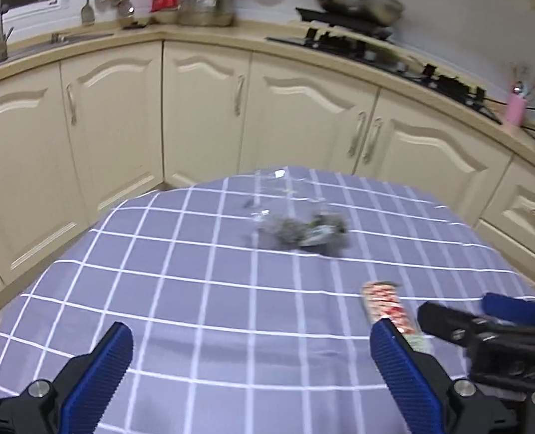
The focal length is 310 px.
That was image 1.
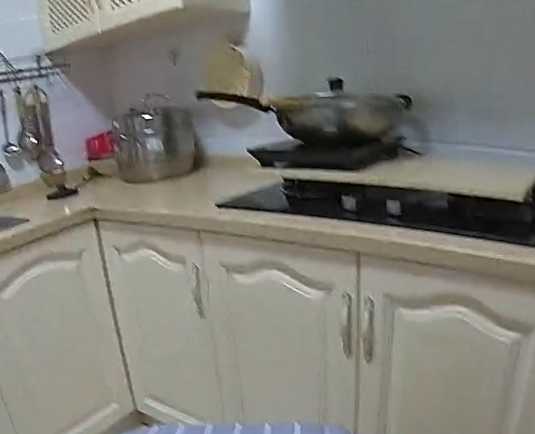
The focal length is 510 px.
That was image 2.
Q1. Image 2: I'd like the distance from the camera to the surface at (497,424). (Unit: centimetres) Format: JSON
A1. {"result_cm": 84.8}

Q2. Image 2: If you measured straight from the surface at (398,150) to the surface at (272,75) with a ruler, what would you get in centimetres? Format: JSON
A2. {"result_cm": 48.8}

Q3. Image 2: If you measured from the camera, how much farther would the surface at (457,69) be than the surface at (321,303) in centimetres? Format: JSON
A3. {"result_cm": 25.4}

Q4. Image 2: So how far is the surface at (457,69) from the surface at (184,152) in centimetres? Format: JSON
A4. {"result_cm": 92.2}

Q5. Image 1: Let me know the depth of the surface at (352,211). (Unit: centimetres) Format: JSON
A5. {"result_cm": 31.3}

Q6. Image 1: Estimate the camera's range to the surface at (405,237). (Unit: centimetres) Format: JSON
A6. {"result_cm": 29.3}

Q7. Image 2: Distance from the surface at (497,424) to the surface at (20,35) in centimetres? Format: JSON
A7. {"result_cm": 196.8}

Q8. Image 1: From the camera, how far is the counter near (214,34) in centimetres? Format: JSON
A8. {"result_cm": 90.5}

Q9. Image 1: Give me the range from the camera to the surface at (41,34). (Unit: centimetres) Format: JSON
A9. {"result_cm": 92.9}

